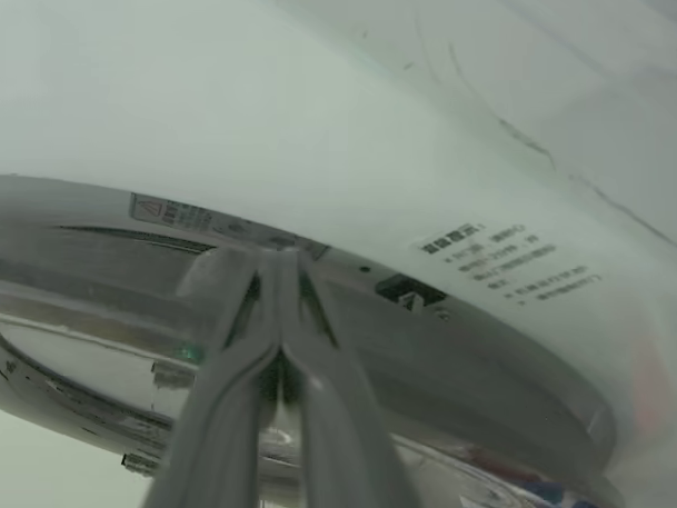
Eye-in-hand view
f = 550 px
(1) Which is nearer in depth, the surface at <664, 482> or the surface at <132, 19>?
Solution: The surface at <132, 19>
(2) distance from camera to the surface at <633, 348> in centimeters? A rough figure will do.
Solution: 20cm
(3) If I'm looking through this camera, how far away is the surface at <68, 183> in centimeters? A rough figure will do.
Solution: 16cm
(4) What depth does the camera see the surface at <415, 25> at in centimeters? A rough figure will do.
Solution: 12cm
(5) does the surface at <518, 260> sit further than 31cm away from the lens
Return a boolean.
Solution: False
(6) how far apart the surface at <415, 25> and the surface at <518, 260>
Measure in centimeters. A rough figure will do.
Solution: 7cm
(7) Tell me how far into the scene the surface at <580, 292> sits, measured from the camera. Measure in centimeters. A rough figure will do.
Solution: 17cm
